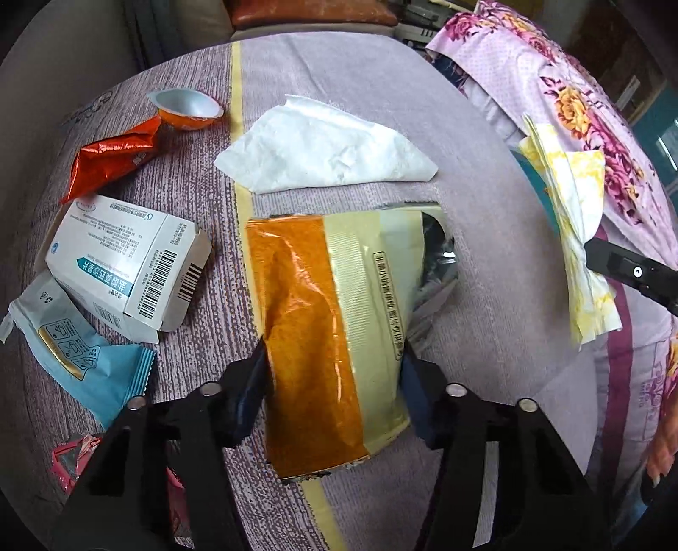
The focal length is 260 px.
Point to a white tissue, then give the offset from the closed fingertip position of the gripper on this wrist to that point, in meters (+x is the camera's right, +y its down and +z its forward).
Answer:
(326, 148), offset (-0.003, -0.118, 0.025)

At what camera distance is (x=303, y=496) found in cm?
9.8

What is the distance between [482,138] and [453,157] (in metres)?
0.061

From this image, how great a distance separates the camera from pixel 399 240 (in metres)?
0.102

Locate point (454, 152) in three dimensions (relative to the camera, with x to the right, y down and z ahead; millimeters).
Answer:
(102, -103, 182)

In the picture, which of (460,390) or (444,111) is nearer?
(460,390)

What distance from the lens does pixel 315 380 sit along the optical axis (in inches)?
3.60

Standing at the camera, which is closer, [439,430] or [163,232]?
[439,430]

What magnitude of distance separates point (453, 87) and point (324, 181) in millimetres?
236

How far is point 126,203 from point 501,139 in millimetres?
329

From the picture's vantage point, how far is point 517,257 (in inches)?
6.12

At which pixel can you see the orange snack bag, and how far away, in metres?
(322, 322), 0.093 metres

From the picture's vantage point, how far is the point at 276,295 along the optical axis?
0.097 meters

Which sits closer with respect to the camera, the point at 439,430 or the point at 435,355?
the point at 439,430

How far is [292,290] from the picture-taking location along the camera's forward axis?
96 millimetres

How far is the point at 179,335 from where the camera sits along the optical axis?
12.0 cm

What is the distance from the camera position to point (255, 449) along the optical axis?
104 millimetres

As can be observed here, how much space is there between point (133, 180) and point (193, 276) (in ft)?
0.360

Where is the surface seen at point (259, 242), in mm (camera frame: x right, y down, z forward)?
(-28, -13, 97)
